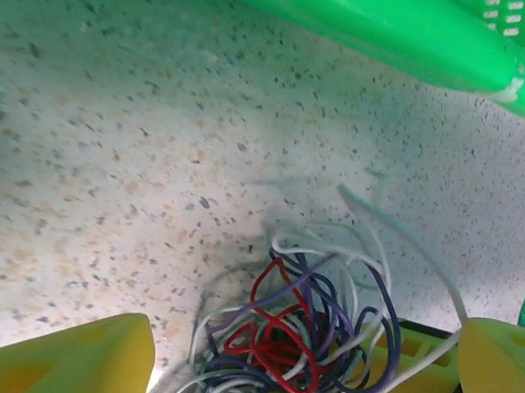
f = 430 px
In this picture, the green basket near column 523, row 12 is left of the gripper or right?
Right.

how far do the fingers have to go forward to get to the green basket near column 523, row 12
About 6.8 inches.

